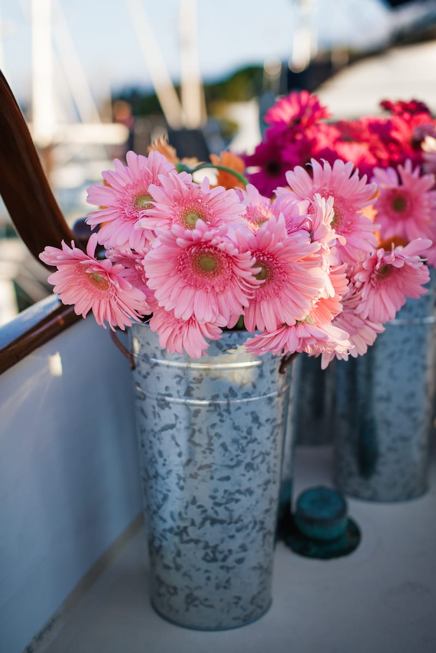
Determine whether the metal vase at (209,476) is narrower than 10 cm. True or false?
false

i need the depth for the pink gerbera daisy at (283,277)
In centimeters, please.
77.1 cm

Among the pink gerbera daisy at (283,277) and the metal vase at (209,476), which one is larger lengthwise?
the metal vase

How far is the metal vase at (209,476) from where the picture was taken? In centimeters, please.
93.1 cm

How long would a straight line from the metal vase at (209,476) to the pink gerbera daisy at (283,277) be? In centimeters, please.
26.9 cm

